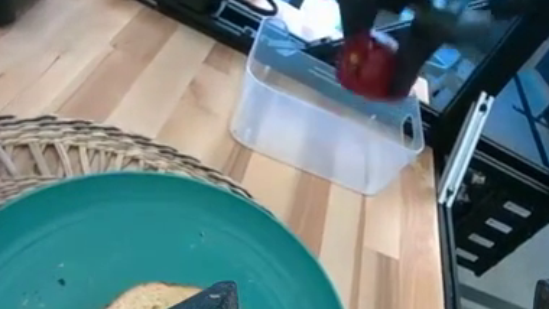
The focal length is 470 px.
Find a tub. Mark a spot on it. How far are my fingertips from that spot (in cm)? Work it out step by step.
Where the fingertips would meet: pixel (388, 302), depth ≈ 11.0 cm
Tub: pixel (328, 123), depth ≈ 45.4 cm
Ahead = object depth − fingertip depth = 45.4 − 11.0 = 34.4 cm
Right of the fingertips ≈ -2.6 cm
Down from the fingertips ≈ -11.4 cm
Distance = √(ahead² + right² + down²) = √(34.4² + (-2.6)² + (-11.4)²) = 36.3 cm
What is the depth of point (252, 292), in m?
0.359
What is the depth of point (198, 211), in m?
0.361
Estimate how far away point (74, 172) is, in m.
0.366
